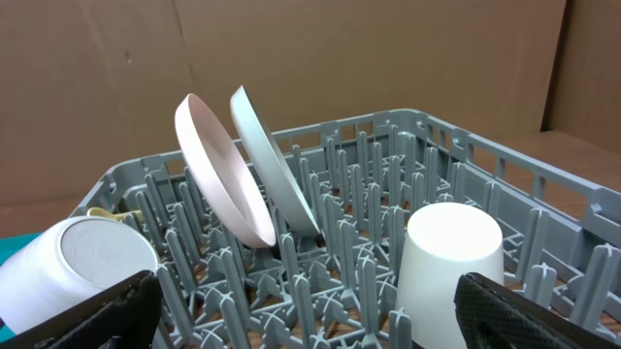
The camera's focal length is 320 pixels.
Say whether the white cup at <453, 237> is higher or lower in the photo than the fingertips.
Higher
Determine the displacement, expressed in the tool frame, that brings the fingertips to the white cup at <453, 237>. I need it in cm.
9.2 cm right, then 4.8 cm down, then 9.2 cm forward
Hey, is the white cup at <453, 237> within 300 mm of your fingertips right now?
Yes
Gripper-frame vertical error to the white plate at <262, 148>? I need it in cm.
2.1 cm down
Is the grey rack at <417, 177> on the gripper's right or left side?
Right
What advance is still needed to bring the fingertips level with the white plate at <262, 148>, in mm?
Roughly 180 mm
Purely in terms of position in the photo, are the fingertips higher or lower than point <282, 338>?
Higher
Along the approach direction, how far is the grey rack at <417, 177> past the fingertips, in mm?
Roughly 244 mm
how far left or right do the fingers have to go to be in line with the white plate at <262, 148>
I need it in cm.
3.9 cm left
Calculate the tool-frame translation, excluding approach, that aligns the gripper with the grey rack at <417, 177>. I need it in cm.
12.0 cm right, then 7.8 cm down
